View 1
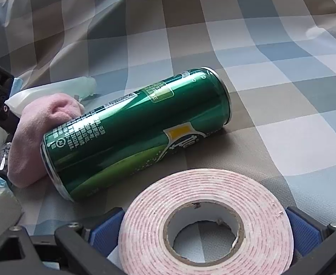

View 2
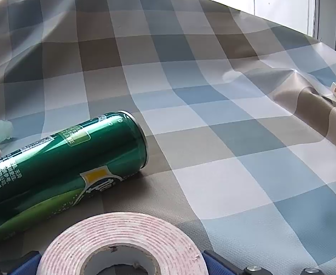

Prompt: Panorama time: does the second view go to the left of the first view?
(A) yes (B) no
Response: (B) no

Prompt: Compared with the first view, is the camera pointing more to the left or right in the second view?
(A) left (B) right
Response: (B) right

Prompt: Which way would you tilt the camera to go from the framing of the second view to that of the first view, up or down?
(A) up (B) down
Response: (B) down

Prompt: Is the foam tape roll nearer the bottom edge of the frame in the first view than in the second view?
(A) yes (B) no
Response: (B) no

